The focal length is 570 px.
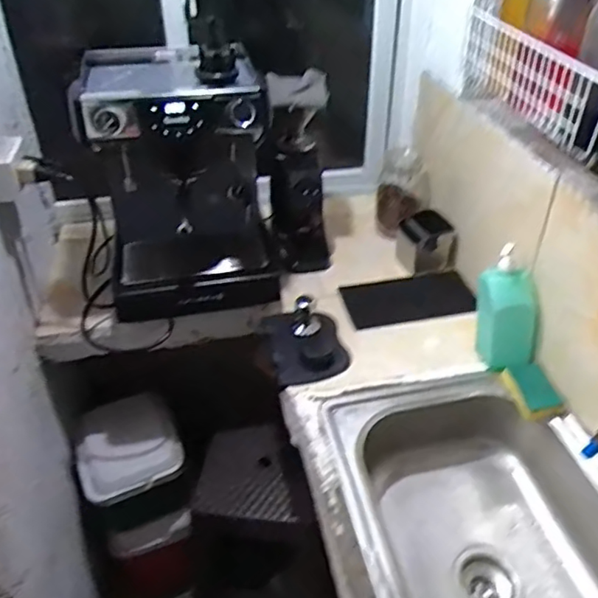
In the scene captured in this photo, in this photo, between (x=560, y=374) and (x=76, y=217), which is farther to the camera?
(x=76, y=217)

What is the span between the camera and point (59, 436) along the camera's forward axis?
1291mm

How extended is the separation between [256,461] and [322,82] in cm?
85.7

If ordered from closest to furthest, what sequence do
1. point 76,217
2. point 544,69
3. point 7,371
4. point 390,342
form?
point 544,69 < point 7,371 < point 390,342 < point 76,217

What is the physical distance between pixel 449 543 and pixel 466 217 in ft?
2.184

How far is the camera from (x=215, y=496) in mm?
1273

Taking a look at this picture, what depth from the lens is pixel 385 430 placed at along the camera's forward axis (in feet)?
3.310

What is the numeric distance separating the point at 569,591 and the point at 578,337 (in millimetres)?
404

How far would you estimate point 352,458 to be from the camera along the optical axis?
3.108 feet

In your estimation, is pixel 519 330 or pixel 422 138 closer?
pixel 519 330

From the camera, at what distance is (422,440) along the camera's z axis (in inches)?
40.58

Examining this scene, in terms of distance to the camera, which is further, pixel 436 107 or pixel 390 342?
pixel 436 107

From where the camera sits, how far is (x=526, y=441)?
1.033m

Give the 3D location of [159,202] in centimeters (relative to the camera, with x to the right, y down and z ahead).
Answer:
(-27.6, -19.3, 114.0)

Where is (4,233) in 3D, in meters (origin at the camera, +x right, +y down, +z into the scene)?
(-0.538, -0.121, 1.066)

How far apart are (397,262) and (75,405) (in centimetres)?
80.0

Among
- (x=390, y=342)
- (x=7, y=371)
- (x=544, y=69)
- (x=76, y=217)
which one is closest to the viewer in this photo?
(x=544, y=69)

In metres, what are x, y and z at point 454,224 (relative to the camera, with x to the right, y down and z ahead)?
(0.354, -0.169, 1.273)

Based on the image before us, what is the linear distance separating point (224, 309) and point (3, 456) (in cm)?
47.3

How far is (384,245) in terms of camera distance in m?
1.439

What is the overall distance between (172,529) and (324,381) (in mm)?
631

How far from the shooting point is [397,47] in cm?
140.9

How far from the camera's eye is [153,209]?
1.158 m
